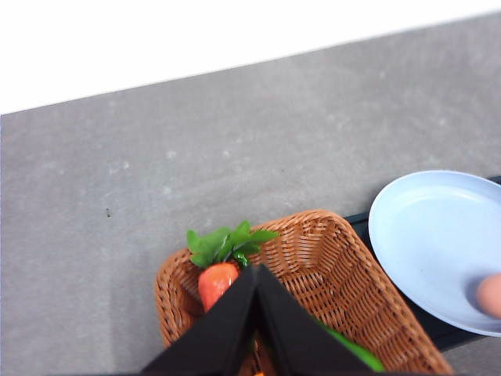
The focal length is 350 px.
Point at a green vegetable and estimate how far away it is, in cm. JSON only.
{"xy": [221, 244], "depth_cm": 33.6}
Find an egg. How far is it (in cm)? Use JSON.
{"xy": [489, 287], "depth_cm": 35.3}
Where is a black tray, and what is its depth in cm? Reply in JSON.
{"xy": [446, 336], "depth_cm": 34.2}
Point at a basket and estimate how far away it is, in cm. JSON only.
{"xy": [321, 260], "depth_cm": 37.9}
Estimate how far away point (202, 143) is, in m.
0.545
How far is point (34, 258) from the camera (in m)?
0.418
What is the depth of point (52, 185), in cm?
49.7
